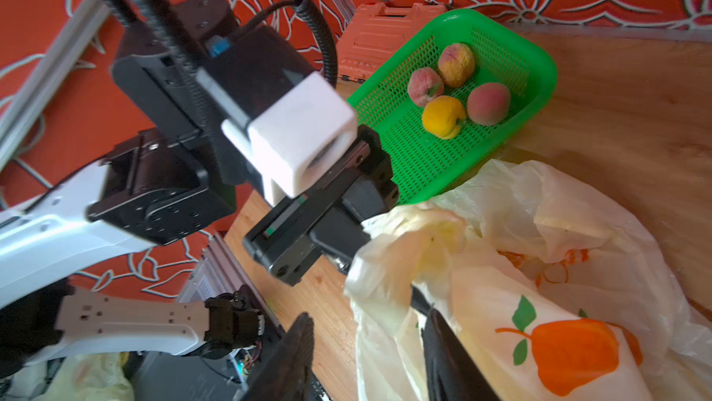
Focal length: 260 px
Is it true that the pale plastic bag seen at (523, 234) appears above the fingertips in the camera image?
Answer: Yes
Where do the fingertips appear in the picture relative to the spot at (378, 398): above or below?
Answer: Above
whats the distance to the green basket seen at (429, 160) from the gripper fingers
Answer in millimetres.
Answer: Approximately 429 mm
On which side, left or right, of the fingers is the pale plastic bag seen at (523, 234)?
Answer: Right
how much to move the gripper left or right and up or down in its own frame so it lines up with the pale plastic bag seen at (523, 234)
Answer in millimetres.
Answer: Right 195 mm, then down 126 mm
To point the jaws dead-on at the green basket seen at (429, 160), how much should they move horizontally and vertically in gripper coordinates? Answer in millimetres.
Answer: Right 109 mm, then down 112 mm
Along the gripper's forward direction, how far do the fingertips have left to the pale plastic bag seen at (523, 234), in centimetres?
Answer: Approximately 21.0 cm
